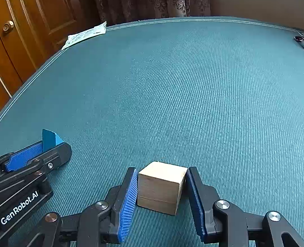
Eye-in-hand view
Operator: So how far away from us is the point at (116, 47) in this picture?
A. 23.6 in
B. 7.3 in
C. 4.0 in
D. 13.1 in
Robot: D.
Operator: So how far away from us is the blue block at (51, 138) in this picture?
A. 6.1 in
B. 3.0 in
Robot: A.
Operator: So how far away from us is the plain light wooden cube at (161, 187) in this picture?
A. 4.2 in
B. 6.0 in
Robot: A.
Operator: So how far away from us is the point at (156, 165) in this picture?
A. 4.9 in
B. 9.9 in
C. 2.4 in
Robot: A.
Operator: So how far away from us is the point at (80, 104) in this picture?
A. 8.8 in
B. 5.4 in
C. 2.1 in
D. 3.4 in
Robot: A.
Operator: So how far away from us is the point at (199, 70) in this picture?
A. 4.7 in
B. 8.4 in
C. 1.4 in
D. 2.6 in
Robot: B.
